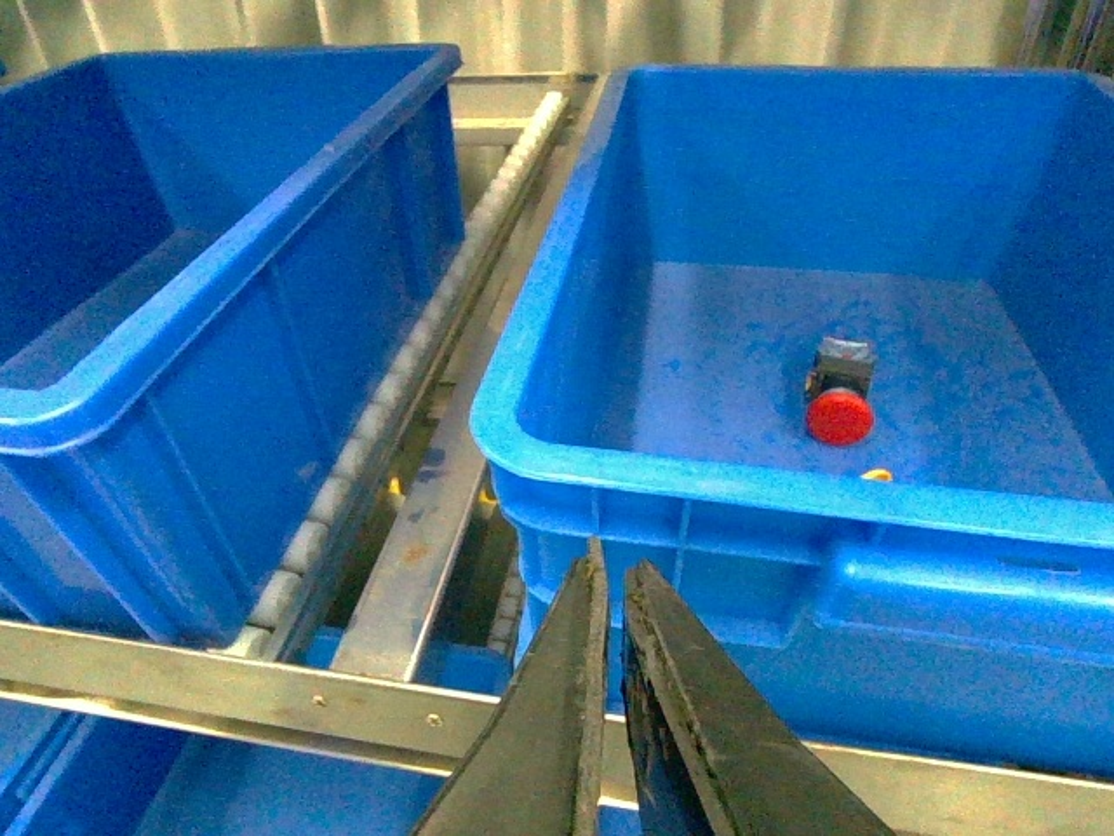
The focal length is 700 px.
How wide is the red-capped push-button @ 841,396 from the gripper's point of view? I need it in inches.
1.5 inches
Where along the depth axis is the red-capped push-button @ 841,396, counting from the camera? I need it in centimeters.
43.3 centimeters
